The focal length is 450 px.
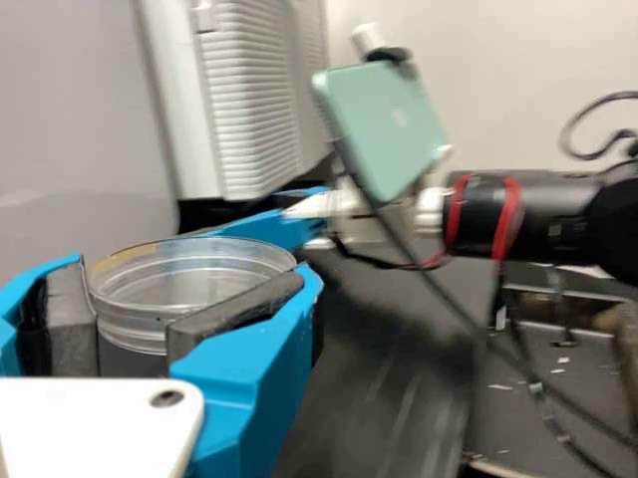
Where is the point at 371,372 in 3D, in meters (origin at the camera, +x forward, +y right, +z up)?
(0.226, 0.028, -0.069)

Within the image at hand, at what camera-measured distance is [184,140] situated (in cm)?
38.9

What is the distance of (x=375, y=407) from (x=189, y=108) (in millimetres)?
285

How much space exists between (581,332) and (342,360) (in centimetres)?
34.0

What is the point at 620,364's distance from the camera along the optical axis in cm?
40.6

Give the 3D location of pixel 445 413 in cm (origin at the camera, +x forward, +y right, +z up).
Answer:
(19.7, 5.6, -7.8)

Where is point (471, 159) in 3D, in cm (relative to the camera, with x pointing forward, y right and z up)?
(68.1, 23.5, 11.5)

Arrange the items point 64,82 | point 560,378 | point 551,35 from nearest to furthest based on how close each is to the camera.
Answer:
point 64,82
point 560,378
point 551,35

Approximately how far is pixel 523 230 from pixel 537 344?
0.921ft

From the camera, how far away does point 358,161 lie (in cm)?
19.7

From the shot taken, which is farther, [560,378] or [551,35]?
[551,35]

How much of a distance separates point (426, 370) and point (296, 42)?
1.179 feet

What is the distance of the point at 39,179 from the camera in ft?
0.933

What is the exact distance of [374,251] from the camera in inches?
10.89

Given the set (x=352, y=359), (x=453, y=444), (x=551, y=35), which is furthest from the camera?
(x=551, y=35)

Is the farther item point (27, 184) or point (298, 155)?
point (298, 155)

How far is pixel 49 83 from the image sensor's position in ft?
0.939

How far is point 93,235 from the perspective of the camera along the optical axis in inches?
12.74

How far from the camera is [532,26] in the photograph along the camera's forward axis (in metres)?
0.580

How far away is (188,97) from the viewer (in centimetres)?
37.3

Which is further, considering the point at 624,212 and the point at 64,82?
the point at 64,82

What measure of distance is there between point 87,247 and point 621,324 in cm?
47.8

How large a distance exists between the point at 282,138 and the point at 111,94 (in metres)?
0.155
